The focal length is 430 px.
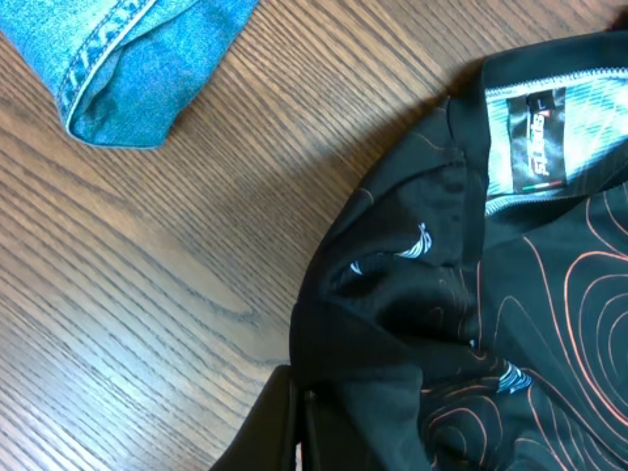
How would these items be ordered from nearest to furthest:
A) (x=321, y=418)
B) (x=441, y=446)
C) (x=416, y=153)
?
(x=321, y=418) < (x=416, y=153) < (x=441, y=446)

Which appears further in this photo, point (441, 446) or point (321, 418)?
point (441, 446)

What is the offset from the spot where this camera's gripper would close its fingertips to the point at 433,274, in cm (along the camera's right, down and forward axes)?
(6.6, -1.4, 12.9)

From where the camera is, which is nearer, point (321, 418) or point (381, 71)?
point (321, 418)

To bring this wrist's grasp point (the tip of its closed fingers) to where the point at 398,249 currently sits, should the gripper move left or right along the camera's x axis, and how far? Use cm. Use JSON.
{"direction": "right", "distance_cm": 4.6}

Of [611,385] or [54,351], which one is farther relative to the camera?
[611,385]

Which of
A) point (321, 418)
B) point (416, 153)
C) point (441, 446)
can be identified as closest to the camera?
point (321, 418)

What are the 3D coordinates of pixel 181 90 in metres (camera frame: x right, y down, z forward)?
(-0.061, -0.066, 0.193)

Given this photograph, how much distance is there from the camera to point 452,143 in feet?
0.73

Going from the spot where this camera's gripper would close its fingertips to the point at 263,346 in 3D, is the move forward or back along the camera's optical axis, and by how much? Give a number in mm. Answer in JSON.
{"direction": "forward", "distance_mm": 136}

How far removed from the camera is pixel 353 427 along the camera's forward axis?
65 millimetres

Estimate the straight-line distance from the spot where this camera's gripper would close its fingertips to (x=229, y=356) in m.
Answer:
0.14

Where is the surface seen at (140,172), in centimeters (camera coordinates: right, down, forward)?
(-8.9, -3.3, 21.7)

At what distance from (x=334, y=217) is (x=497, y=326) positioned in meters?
0.11

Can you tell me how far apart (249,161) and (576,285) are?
0.630 ft

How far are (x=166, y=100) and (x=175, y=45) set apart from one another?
2.8 cm

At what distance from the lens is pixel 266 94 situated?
0.714ft

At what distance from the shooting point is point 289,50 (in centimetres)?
21.6

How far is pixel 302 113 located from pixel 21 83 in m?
0.14

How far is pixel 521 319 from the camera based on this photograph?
237 mm

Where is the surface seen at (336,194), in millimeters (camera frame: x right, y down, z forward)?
(12, -22, 225)

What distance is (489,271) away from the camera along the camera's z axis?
237 millimetres

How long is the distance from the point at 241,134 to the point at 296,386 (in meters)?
0.16

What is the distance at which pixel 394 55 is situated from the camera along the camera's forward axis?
8.68 inches

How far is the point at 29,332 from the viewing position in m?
0.22

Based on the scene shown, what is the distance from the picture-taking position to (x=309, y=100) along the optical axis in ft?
0.72

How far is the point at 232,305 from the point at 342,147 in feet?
0.34
